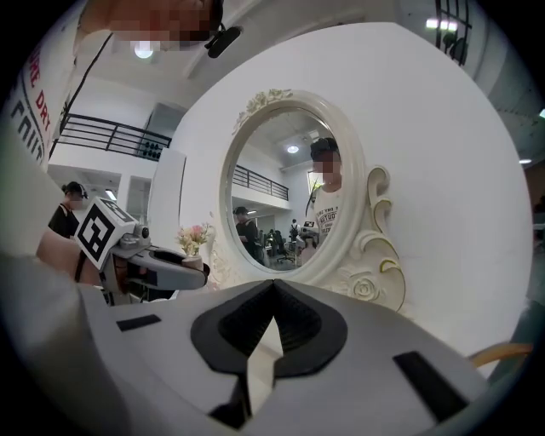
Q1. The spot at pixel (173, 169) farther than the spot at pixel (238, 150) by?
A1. 50.2 cm

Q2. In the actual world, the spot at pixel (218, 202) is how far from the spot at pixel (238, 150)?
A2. 25.3 cm

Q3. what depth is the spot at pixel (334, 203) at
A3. 28.2 cm

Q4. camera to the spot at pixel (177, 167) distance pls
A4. 107.6 cm

